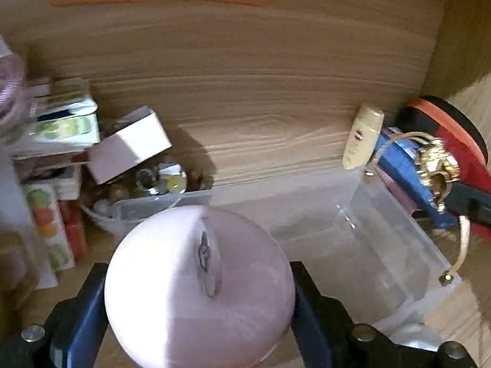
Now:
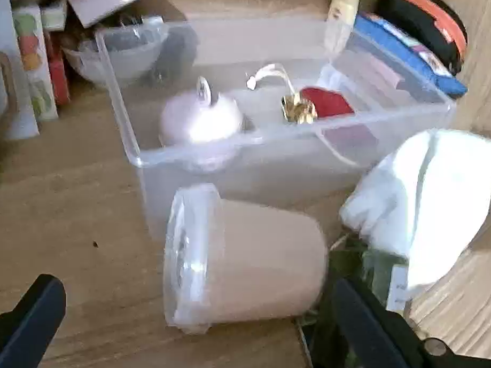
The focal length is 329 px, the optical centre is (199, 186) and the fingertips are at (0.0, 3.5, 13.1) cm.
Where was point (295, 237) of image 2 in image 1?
out of view
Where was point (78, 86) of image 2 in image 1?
[96, 233]
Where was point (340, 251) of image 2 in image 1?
out of view
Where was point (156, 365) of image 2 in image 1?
out of view
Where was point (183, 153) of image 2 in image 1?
out of view
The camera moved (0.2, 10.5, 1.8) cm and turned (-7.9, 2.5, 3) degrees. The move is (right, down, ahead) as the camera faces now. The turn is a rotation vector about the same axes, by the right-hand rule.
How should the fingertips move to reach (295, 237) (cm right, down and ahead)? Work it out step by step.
Match in image 1: out of view, so can't triangulate
Depth ≈ 13.8 cm
Right of the camera ≈ 4.2 cm
Down from the camera ≈ 2.2 cm
Offset = (right, down, depth) − fingertips = (4.2, 2.2, 13.8) − (0.0, 3.5, 13.1) = (4.2, -1.3, 0.7) cm
Would closing now pinch that exact spot? maybe
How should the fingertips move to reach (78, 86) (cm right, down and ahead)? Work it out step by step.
Match in image 1: (96, 233)
Lens distortion: too large to triangulate
Depth ≈ 31.1 cm
Right of the camera ≈ -12.3 cm
Down from the camera ≈ -10.3 cm
Offset = (right, down, depth) − fingertips = (-12.3, -10.3, 31.1) − (0.0, 3.5, 13.1) = (-12.3, -13.8, 18.0) cm
Would closing now pinch that exact spot? no
